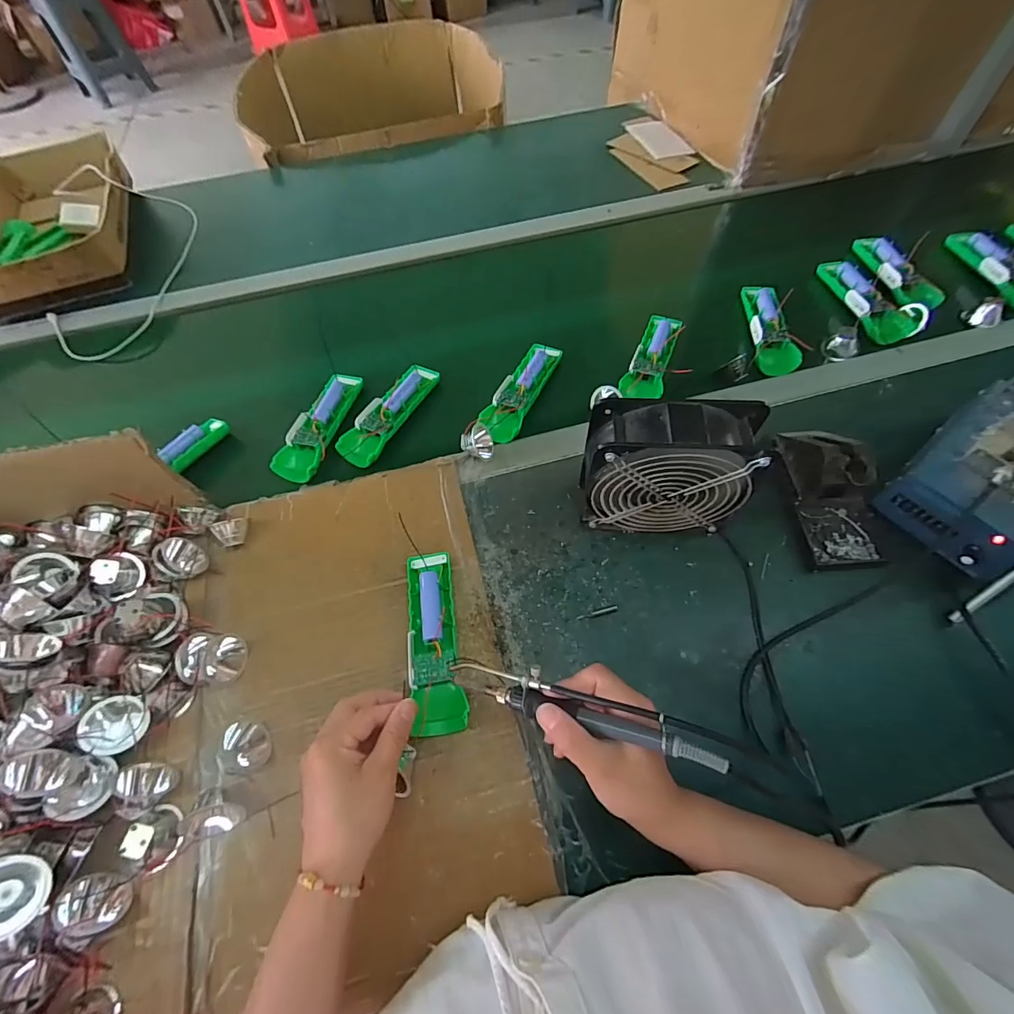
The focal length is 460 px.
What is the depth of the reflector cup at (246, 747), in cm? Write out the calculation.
Endpoints: (221, 747), (273, 747)
Physical size ≈ 4.4 cm
Size in the image = 273 − 221 = 52 px
Depth = focal length × physical size ÷ size in the image = 460 × 4.4 ÷ 52 = 38.9 cm
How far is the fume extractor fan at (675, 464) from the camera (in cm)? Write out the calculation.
Endpoints: (582, 462), (768, 462)
Physical size ≈ 18.2 cm
Size in the image = 768 − 582 = 186 px
Depth = focal length × physical size ÷ size in the image = 460 × 18.2 ÷ 186 = 45.0 cm
